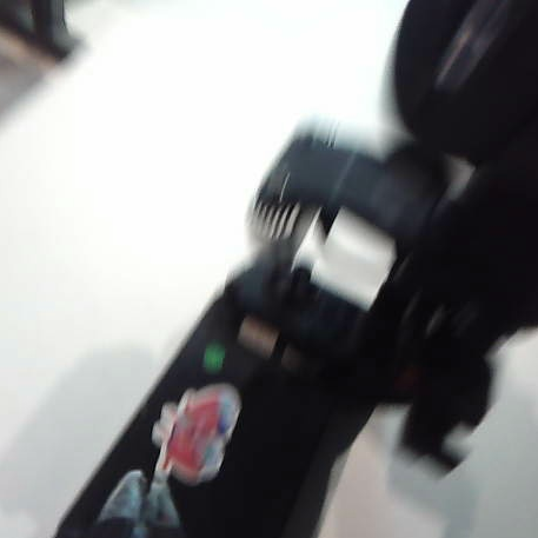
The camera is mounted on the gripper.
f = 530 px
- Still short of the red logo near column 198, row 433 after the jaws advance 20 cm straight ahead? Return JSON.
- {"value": false}
